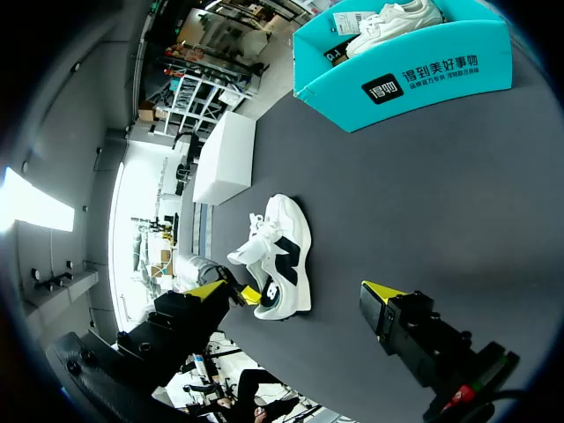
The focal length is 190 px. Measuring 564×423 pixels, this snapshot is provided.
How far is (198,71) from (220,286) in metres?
3.453

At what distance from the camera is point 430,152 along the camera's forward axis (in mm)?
229

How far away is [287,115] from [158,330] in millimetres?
614

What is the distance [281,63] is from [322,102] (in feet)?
10.238

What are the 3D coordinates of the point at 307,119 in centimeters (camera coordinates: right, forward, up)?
(3.5, 46.4, 27.2)

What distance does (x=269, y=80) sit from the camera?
2.475 metres

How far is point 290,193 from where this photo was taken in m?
0.483

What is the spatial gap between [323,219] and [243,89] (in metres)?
3.420

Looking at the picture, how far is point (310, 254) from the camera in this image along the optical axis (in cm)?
40.8

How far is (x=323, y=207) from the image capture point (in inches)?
15.51

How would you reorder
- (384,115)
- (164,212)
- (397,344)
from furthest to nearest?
(164,212) → (384,115) → (397,344)

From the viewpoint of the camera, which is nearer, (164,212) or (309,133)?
(309,133)

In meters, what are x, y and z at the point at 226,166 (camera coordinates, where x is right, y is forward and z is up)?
(-0.236, 0.590, 0.175)

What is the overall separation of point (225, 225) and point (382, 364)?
79.7 cm

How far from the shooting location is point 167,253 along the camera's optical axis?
11.481 feet

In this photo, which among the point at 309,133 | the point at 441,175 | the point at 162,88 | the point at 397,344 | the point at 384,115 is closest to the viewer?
the point at 397,344

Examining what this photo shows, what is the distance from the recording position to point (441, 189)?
215mm

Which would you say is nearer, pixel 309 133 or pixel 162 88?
pixel 309 133

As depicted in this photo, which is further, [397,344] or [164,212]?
[164,212]

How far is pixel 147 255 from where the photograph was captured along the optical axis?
1898 mm

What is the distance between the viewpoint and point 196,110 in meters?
3.372

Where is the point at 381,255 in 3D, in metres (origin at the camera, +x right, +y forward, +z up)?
(0.147, 0.286, -0.065)

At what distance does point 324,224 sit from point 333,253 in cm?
6.5
